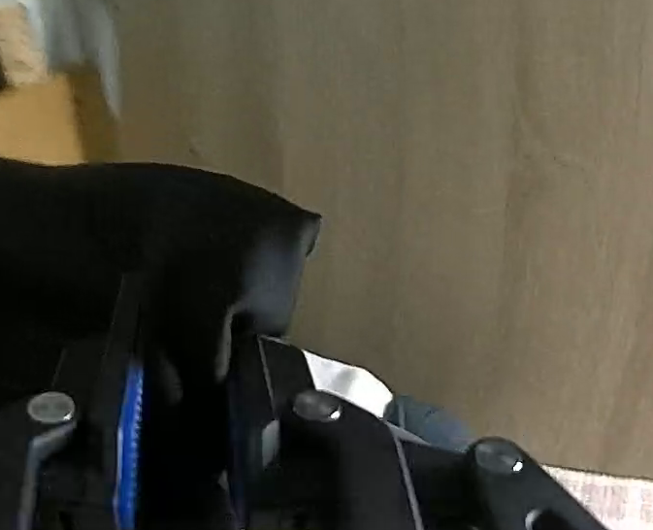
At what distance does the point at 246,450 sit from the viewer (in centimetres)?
8.1

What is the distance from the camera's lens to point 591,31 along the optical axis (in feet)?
1.02

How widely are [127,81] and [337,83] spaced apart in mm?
198

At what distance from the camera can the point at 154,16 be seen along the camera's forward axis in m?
0.44

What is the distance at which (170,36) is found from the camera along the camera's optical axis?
43.6 centimetres

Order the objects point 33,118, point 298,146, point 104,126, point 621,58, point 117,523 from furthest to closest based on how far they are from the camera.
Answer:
1. point 104,126
2. point 33,118
3. point 298,146
4. point 621,58
5. point 117,523

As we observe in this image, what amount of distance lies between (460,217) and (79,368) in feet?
1.07

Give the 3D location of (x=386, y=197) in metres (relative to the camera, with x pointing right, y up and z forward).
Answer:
(0.041, 0.044, 0.403)

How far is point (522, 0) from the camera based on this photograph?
0.32m

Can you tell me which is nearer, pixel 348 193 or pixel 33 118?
pixel 348 193

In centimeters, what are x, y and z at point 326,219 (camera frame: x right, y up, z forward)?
(0.0, 3.2, 42.9)

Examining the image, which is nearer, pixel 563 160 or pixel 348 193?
pixel 563 160

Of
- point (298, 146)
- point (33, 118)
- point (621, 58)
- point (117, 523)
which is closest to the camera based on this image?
point (117, 523)

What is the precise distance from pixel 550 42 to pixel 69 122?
43.0 centimetres

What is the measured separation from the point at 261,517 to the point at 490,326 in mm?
347

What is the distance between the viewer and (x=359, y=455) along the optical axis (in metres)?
0.08

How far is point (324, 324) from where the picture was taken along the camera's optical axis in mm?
459

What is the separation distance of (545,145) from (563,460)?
22.9cm

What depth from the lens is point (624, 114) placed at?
319mm

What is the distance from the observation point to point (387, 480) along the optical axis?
0.236ft

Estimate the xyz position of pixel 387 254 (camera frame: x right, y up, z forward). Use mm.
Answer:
(43, 6, 417)

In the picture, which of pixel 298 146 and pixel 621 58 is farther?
pixel 298 146

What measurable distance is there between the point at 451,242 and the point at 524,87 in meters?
0.11
